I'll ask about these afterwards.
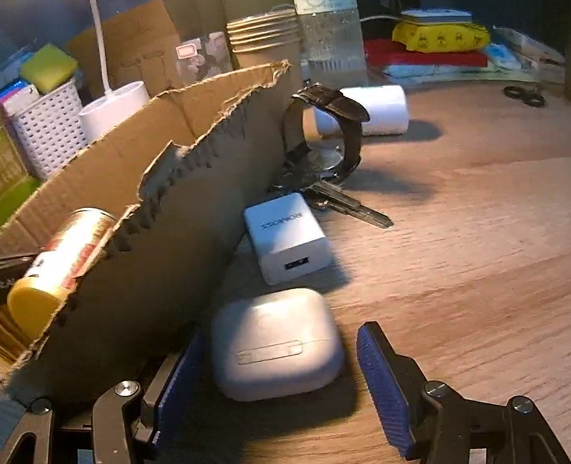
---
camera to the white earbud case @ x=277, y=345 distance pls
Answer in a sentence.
The photo places the white earbud case @ x=277, y=345 at a depth of 4 in.
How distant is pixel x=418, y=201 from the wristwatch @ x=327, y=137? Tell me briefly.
Straight-line distance, the wristwatch @ x=327, y=137 to pixel x=418, y=201: 4 in.
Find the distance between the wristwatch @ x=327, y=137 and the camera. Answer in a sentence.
The wristwatch @ x=327, y=137 sits 10 in from the camera.
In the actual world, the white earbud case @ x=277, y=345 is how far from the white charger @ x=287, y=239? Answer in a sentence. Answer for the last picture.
distance from the white earbud case @ x=277, y=345 to the white charger @ x=287, y=239 is roughly 2 in
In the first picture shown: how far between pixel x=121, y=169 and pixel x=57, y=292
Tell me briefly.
Straight-line distance, pixel x=121, y=169 to pixel x=57, y=292: 6 in.
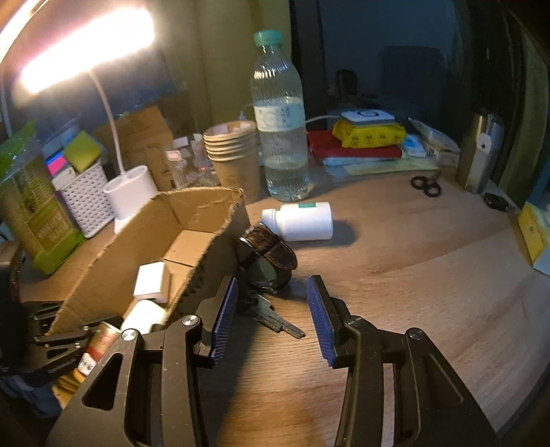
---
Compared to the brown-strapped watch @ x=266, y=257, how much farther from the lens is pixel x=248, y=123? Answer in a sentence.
Pixel x=248, y=123 is farther from the camera than the brown-strapped watch @ x=266, y=257 by 4 in.
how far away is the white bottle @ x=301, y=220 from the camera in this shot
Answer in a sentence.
The white bottle @ x=301, y=220 is at a depth of 9 in.
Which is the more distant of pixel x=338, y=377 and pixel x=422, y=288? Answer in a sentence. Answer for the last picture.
From the camera's viewpoint, the farther of pixel x=338, y=377 and pixel x=422, y=288 is pixel x=422, y=288.
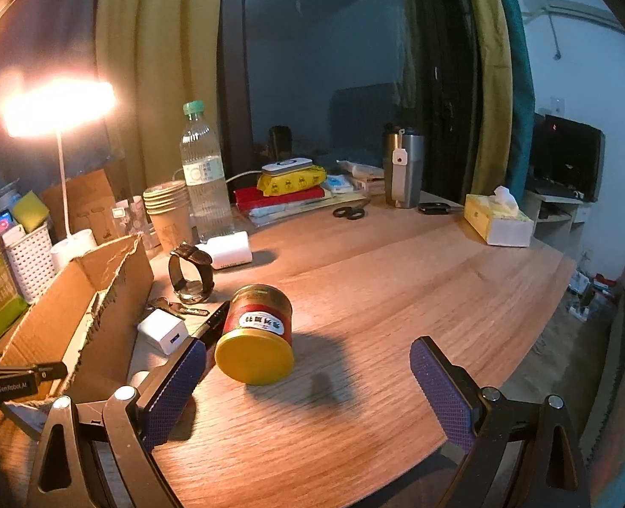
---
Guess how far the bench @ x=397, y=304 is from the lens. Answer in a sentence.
Seen from the camera, the bench @ x=397, y=304 lies at a depth of 10 in.
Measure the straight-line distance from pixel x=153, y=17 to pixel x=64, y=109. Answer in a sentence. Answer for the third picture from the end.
As the crow flies, pixel x=153, y=17 to pixel x=64, y=109 is 6 in.
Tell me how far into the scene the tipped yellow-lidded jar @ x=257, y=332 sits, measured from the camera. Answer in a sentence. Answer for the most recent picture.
The photo places the tipped yellow-lidded jar @ x=257, y=332 at a depth of 6 in.
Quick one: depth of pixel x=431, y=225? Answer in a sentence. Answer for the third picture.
Pixel x=431, y=225 has a depth from the camera of 17 in.
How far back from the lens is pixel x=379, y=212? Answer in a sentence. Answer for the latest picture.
In camera coordinates, pixel x=379, y=212 has a depth of 19 in.
